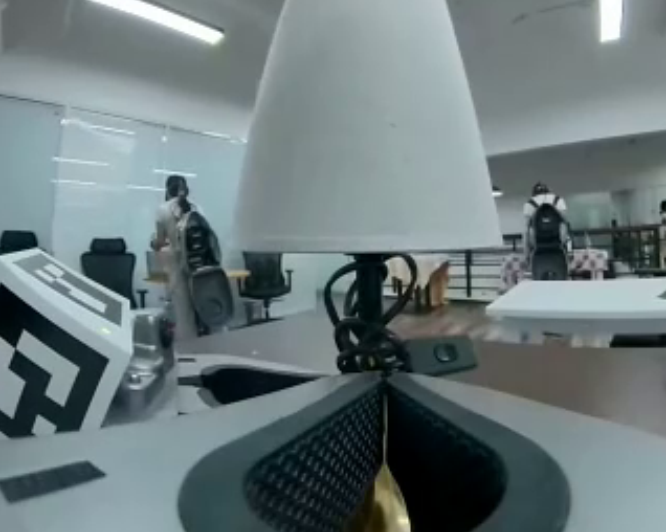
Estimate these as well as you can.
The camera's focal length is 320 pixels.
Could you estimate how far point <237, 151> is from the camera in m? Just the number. 3.87
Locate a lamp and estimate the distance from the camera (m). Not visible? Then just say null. <367, 105>, 0.12 meters
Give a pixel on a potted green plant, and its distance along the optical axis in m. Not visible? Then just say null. null
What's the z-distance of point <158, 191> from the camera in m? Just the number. 3.28
